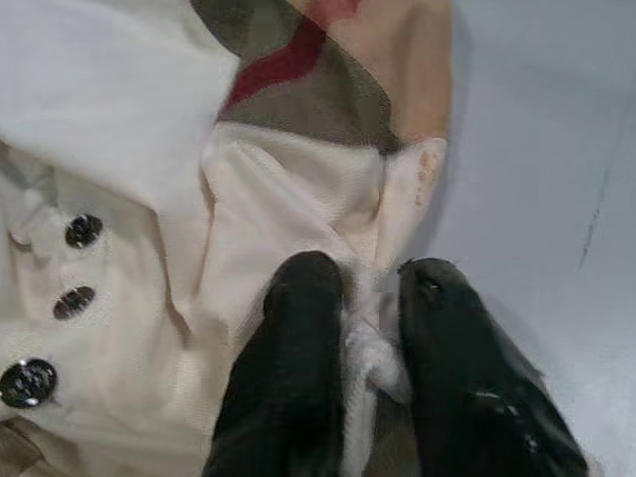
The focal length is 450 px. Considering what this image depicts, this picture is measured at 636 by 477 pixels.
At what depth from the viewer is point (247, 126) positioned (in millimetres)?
120

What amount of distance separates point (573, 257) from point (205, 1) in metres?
0.145

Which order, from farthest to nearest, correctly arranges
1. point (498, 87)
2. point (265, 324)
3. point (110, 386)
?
1. point (498, 87)
2. point (110, 386)
3. point (265, 324)

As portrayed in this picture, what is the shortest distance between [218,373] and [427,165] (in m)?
0.076

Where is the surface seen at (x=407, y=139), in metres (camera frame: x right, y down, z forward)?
(0.025, -0.028, 0.127)

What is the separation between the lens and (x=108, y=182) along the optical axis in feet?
0.370

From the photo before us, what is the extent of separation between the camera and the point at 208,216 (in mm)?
113

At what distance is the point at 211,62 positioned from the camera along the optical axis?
15.3 centimetres

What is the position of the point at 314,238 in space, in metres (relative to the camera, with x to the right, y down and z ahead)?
(-0.001, 0.000, 0.107)

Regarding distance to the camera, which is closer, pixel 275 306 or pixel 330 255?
pixel 275 306

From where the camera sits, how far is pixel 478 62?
14.8cm

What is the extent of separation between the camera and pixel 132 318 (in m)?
0.107

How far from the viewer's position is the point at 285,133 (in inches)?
4.68

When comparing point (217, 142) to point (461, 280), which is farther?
point (217, 142)

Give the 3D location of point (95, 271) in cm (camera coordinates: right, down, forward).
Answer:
(-5.7, 0.9, 11.7)

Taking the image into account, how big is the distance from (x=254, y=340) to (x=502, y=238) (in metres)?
0.076

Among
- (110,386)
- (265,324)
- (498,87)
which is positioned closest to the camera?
(265,324)

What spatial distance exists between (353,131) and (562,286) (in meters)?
0.066

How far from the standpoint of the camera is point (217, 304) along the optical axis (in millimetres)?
101

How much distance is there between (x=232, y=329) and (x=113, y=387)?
0.030m

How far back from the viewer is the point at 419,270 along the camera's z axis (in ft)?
0.305
